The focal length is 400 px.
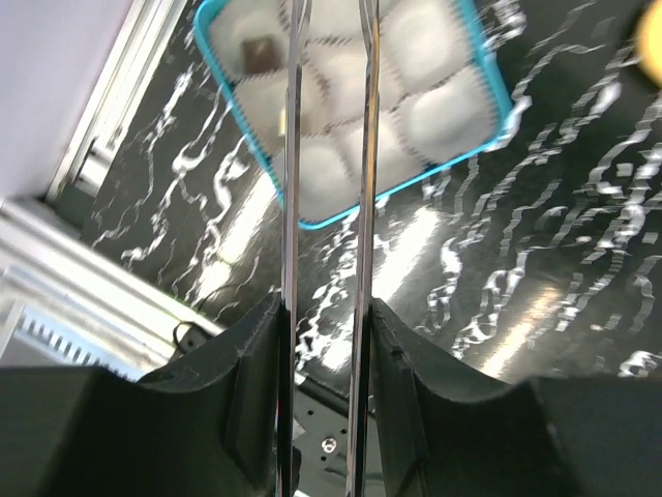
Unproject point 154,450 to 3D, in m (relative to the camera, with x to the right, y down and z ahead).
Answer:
(-0.022, 0.024, 0.048)

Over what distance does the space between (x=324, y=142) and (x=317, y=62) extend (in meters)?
0.061

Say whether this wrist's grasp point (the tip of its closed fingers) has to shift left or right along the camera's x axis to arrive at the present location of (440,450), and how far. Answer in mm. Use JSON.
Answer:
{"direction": "right", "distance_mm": 17}

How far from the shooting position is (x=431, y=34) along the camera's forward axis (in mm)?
305

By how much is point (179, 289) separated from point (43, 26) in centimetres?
24.1

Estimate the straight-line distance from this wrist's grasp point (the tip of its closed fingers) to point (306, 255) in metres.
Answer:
0.236

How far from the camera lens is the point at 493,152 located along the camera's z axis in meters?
0.354

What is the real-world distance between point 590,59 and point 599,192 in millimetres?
112

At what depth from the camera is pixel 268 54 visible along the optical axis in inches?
12.54

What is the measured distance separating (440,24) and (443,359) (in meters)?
0.295

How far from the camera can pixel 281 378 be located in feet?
0.415

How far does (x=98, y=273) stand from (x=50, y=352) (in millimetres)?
109

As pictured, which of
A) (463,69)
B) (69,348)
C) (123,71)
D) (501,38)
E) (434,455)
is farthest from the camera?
(69,348)

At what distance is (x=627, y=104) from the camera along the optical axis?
339 mm

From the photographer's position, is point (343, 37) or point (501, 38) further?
point (501, 38)

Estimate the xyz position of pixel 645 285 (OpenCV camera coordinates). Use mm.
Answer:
(294, 31, 374)

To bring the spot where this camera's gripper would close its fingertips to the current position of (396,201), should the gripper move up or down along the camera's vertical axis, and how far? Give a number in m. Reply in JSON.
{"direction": "up", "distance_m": 0.066}

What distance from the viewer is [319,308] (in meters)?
0.395

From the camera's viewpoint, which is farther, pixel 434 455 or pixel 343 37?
pixel 343 37

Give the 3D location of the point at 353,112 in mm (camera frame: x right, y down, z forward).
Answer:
(17, -112, 323)

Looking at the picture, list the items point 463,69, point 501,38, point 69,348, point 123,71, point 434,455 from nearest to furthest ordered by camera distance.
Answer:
1. point 434,455
2. point 463,69
3. point 501,38
4. point 123,71
5. point 69,348

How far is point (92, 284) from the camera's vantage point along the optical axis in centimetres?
40.1

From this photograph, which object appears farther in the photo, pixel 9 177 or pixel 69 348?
pixel 69 348

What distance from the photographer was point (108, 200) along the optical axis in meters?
0.380

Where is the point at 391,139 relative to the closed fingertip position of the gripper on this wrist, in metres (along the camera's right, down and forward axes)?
(0.050, -0.111, 0.179)

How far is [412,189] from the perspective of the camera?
0.365 m

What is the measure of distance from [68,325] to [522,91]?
48.9cm
